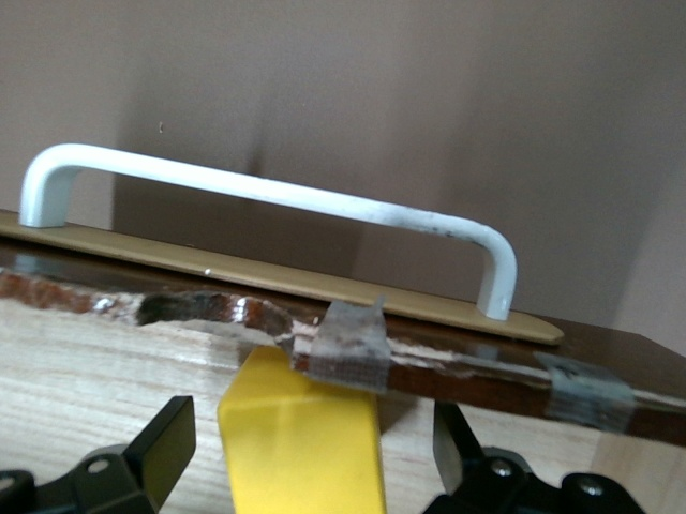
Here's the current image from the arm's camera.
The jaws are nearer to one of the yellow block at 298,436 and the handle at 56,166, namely the yellow block.
